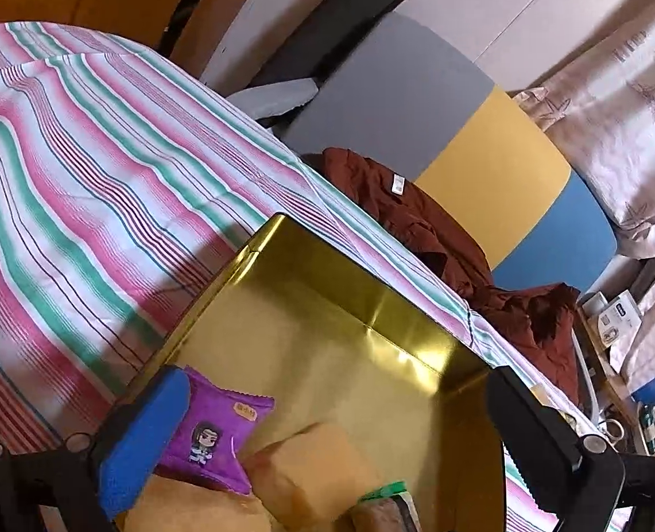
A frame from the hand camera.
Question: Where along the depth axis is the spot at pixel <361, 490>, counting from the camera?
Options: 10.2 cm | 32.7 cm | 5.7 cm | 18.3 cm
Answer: 18.3 cm

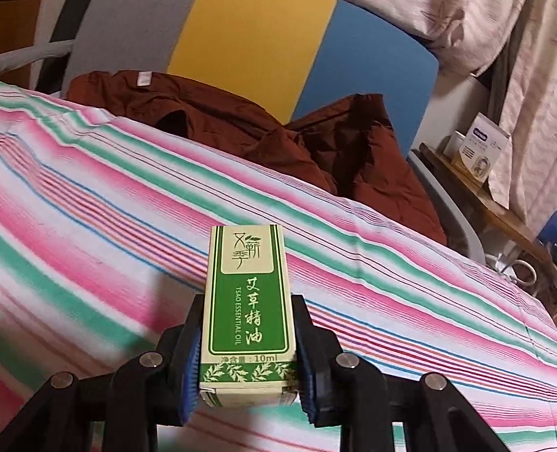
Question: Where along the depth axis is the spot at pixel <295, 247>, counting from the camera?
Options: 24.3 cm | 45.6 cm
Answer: 24.3 cm

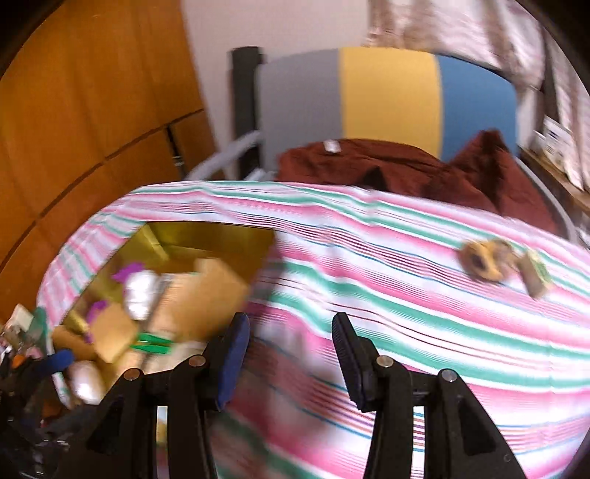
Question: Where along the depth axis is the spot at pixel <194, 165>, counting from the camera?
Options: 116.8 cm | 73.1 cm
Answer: 116.8 cm

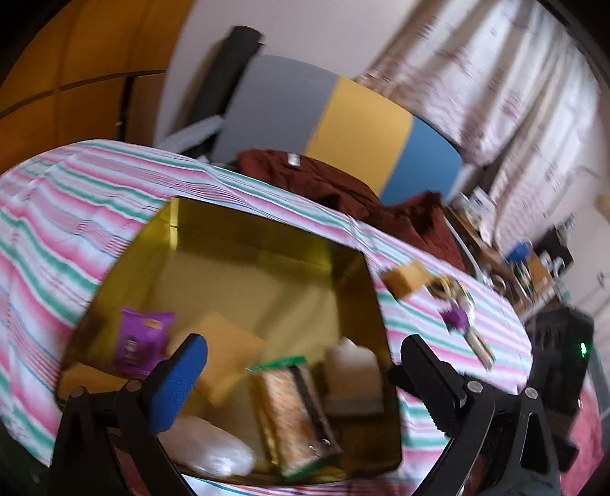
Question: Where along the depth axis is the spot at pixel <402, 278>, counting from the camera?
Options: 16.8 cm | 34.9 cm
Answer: 34.9 cm

